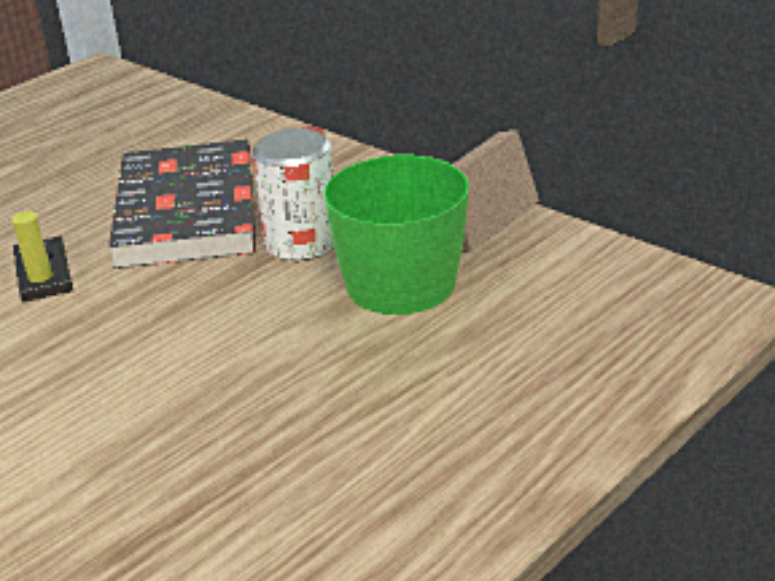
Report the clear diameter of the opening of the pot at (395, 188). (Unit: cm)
12 cm

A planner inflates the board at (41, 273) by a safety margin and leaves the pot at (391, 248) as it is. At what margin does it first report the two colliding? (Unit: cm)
26 cm

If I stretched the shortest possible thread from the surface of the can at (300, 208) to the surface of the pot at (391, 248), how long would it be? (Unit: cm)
3 cm

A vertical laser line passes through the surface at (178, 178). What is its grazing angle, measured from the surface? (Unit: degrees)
90 deg

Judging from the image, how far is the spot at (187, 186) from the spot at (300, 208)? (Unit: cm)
18 cm

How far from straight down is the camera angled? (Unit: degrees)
57 deg

